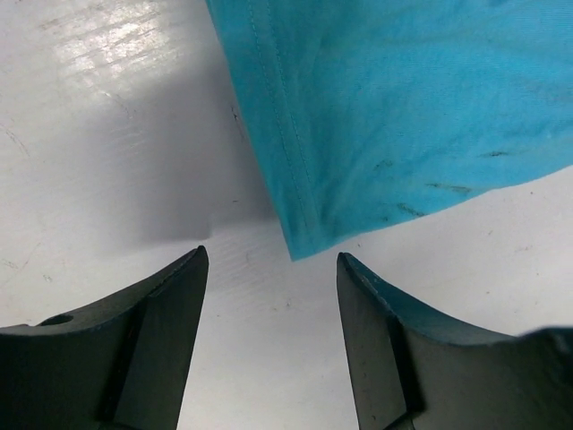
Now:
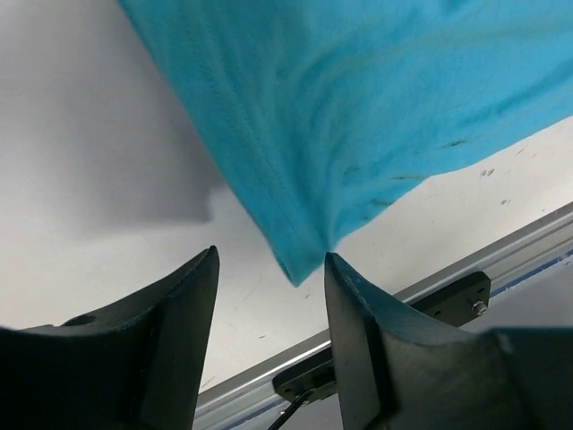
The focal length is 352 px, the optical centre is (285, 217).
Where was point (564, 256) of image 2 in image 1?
out of view
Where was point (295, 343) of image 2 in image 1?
out of view
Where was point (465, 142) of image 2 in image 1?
moved
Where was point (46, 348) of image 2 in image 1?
on the gripper
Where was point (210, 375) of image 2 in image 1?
out of view
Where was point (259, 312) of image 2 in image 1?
out of view
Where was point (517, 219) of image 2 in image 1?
out of view
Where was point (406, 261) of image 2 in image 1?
out of view
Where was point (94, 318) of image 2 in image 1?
on the gripper
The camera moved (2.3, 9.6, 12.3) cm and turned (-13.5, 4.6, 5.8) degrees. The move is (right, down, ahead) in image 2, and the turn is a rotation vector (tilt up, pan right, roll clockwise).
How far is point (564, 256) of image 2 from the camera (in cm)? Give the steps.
In image 1: out of view, so can't triangulate
Depth by eye ≈ 32.0 cm
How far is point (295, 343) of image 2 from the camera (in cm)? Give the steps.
In image 1: out of view, so can't triangulate
Depth by eye ≈ 27.1 cm
